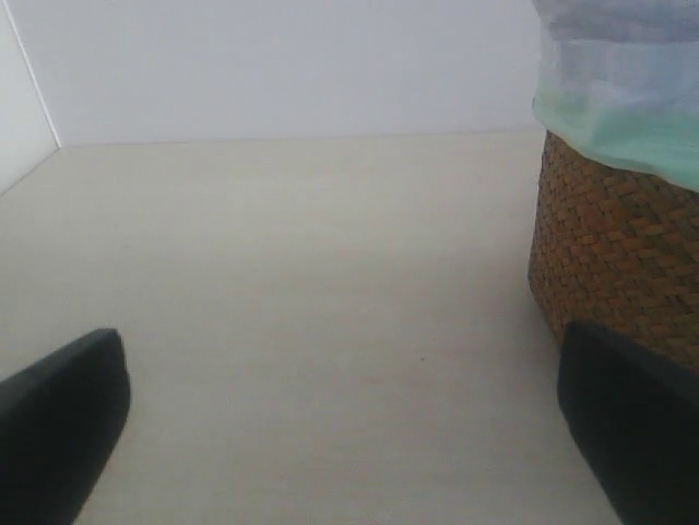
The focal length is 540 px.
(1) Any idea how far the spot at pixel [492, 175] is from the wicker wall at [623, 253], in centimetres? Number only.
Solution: 32.4
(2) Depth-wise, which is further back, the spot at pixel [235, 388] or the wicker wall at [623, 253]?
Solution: spot at pixel [235, 388]
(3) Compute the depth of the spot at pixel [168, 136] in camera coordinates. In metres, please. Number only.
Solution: 0.712
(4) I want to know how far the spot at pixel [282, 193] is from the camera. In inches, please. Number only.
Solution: 22.6
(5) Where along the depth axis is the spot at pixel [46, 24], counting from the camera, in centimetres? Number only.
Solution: 63.5
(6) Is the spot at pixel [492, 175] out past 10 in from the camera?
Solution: Yes
